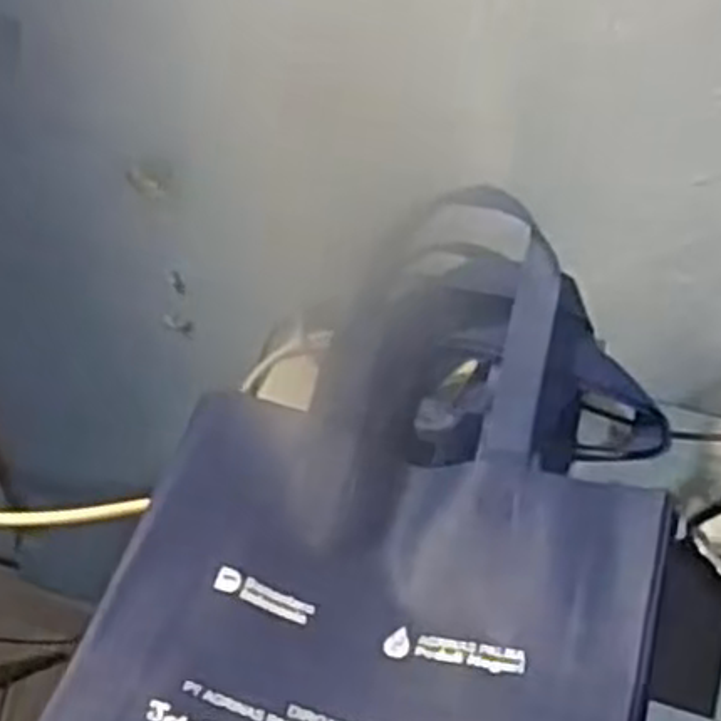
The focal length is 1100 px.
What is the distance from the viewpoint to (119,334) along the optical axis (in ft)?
4.084

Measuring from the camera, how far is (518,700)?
585 mm

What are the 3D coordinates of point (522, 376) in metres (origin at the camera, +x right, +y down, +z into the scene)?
(0.097, 0.012, 0.688)

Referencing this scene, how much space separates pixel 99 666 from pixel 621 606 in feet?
0.955

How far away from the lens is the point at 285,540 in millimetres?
657

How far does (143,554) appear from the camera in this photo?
0.633 meters

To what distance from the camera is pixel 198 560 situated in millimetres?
637

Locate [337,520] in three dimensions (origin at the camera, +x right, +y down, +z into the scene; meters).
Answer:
(-0.014, 0.099, 0.668)

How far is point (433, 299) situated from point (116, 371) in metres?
0.644

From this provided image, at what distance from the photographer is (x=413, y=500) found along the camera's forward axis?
0.674 meters

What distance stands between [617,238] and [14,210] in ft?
2.021

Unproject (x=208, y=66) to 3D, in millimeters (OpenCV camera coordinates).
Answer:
(-125, -234, 927)

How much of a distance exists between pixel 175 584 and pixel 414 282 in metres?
0.248

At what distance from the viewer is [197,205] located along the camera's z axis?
3.181 feet

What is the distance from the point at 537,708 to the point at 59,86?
2.496ft

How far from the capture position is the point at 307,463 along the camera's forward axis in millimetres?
684

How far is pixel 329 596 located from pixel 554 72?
382 millimetres

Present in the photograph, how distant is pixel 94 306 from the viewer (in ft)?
3.995
